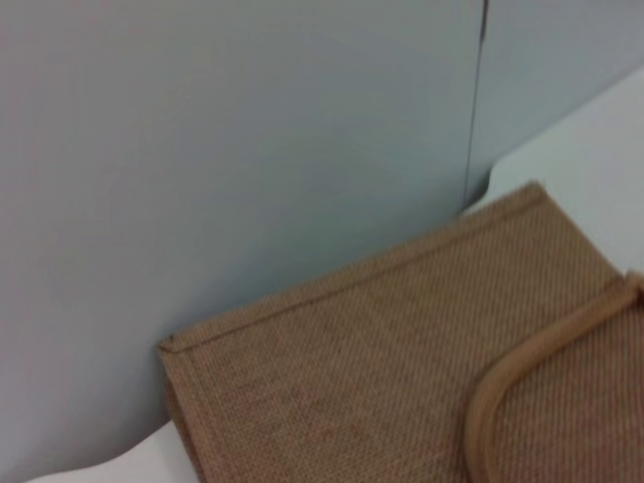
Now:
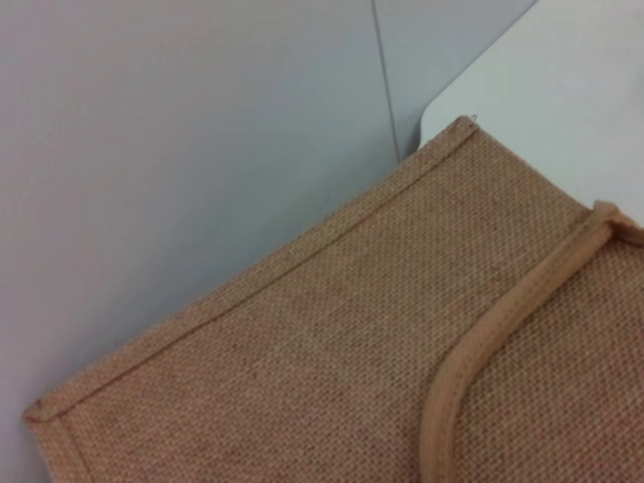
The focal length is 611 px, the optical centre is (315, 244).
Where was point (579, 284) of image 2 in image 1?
[604, 331]
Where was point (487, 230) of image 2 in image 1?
[538, 276]
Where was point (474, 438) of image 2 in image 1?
[505, 427]
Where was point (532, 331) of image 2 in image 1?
[562, 359]
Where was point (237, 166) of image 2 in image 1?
[344, 185]
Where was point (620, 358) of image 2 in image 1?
[626, 391]
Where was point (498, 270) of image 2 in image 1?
[543, 308]
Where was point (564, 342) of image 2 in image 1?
[585, 372]
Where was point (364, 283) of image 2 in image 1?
[434, 297]
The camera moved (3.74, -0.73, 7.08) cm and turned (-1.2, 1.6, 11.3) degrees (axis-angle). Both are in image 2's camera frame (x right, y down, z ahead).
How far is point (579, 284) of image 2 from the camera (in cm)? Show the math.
Same point in image 1: (604, 331)
Lens distortion: small
With the camera's turn undone = (604, 331) rotated by (1.2, -1.6, -11.3) degrees = (593, 261)
Shift in y = 261 − 284 = -23 px
Pixels from centre = 261 − 244 = 17 px
Depth = (focal length × move down − pixels from centre × move ahead) / shift = (611 × (-0.73) − 17 × 7.08) / (-23) = (-446.03 − 120.36) / (-23) = -566.39 / (-23) = 24.6 cm
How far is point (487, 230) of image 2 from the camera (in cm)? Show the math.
Same point in image 1: (538, 276)
Lens distortion: small
With the camera's turn undone = (538, 276) rotated by (1.2, -1.6, -11.3) degrees = (520, 221)
Shift in x = 520 − 487 = 33 px
Pixels from centre = 520 − 315 = 205 px
Depth = (focal length × move right − pixels from centre × move ahead) / shift = (611 × 3.74 − 205 × 7.08) / 33 = (2285.14 − 1451.4) / 33 = 833.74 / 33 = 25.3 cm
